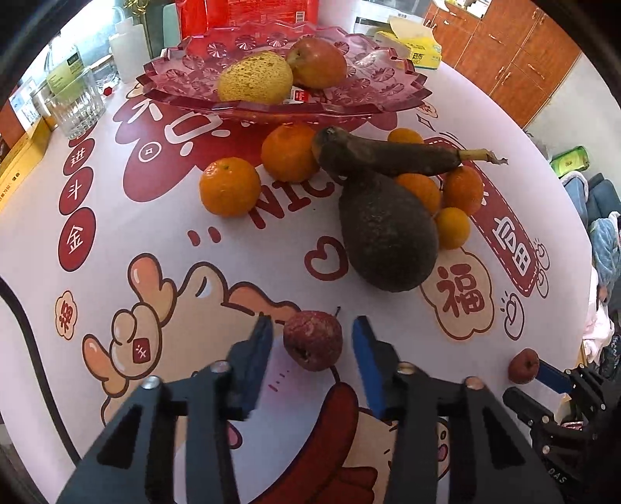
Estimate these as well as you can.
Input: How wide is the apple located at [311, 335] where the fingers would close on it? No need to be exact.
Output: 0.03 metres
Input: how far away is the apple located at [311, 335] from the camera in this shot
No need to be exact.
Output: 0.11 metres
